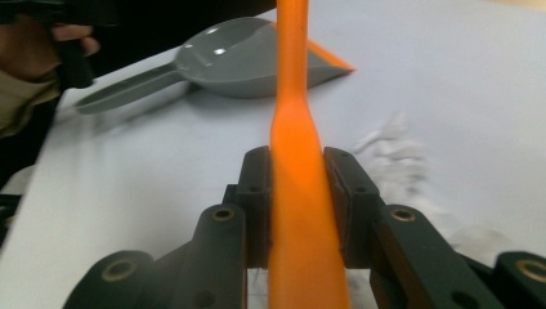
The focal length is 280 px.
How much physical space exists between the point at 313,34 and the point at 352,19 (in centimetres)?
5.2

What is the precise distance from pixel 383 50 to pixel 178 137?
0.215 meters

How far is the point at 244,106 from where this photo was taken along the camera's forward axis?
0.266m

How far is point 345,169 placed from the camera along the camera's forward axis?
89mm

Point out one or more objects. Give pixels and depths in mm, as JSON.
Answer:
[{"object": "scraps", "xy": [392, 151], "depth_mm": 185}, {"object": "handle", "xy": [296, 206], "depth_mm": 86}]

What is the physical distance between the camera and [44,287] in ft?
0.579

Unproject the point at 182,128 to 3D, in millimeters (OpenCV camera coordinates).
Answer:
(-86, -25, 265)

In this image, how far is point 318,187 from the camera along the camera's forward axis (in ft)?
0.295

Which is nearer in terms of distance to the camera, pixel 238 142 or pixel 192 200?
pixel 192 200

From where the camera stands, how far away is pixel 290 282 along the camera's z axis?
2.87 inches

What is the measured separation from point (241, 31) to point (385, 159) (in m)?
0.275

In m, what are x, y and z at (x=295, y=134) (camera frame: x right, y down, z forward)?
(0.008, -0.007, 0.097)

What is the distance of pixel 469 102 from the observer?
19.9cm

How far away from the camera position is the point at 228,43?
0.361m

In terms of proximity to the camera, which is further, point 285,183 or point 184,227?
point 184,227

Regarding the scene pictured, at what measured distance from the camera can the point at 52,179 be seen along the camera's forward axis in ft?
0.845

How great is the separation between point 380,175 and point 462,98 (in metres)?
0.095

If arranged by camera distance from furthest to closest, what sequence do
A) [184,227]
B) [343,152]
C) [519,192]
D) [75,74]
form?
[75,74] → [184,227] → [519,192] → [343,152]
